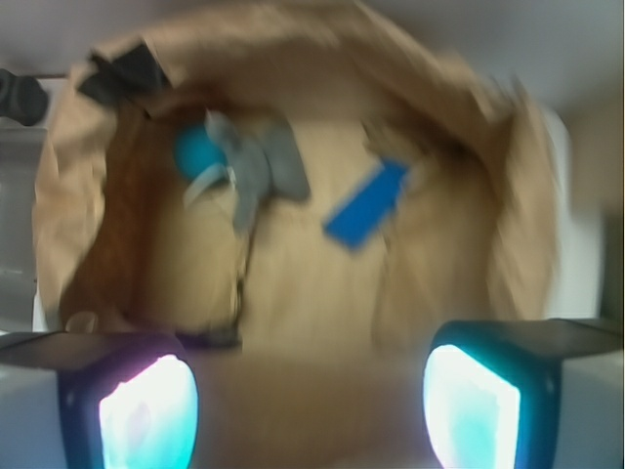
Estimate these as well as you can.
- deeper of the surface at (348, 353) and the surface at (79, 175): The surface at (348, 353).
